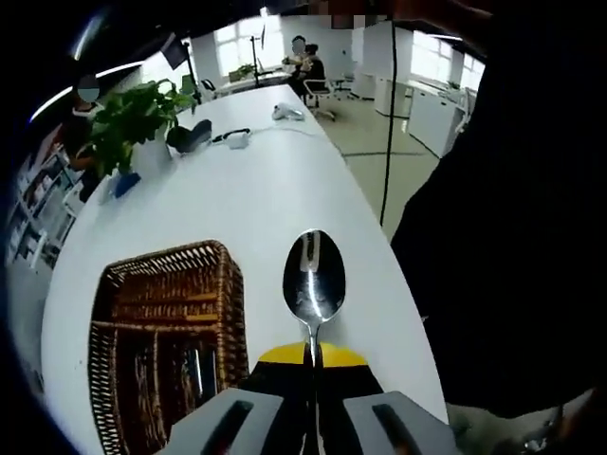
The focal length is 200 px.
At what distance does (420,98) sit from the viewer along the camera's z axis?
63.37 inches

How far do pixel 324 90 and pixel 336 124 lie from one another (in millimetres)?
502

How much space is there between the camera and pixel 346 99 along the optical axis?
3.199 meters

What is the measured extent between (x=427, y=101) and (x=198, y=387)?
2.637 m

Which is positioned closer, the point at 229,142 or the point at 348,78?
the point at 229,142

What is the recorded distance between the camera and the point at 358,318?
19.8cm

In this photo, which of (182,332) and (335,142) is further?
(335,142)

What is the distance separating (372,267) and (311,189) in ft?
0.549

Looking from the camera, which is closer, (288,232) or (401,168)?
(288,232)

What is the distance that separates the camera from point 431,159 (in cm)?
174.4

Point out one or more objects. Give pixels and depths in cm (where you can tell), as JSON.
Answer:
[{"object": "white counter", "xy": [255, 179], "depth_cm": 34.8}, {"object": "wicker cutlery tray", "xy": [166, 333], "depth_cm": 14.7}, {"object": "potted plant", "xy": [133, 118]}, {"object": "spoon", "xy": [314, 276], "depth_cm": 12.3}]

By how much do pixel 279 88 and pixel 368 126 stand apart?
158.7cm

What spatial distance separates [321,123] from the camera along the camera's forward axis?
2.264 m

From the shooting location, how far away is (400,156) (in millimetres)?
1737

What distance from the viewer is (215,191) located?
337 millimetres

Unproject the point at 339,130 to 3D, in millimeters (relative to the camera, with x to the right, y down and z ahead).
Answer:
(283, -1395, 2107)

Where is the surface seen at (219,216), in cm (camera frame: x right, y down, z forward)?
(-15.5, -4.8, 29.5)

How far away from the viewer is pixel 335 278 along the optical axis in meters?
0.126
